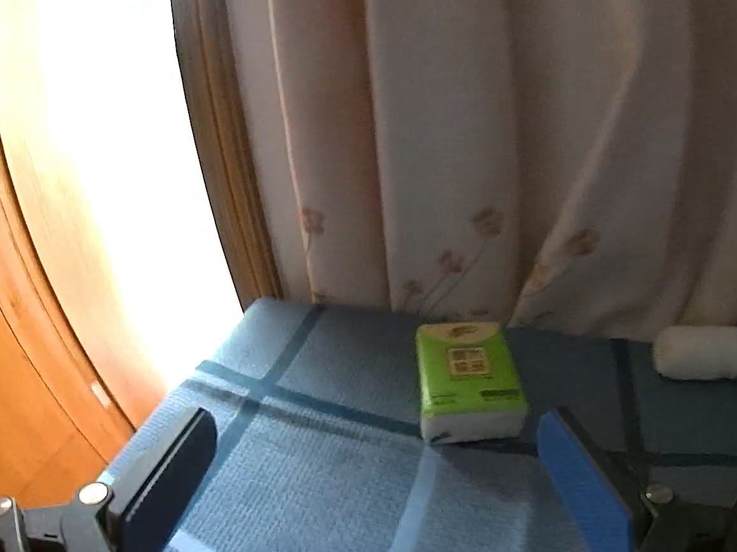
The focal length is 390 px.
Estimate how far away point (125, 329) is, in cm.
101.5
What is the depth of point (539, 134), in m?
0.180
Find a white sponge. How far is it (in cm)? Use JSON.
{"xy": [685, 352], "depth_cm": 16.7}
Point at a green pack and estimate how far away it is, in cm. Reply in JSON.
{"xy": [473, 398], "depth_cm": 16.9}
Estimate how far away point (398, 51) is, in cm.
15.1
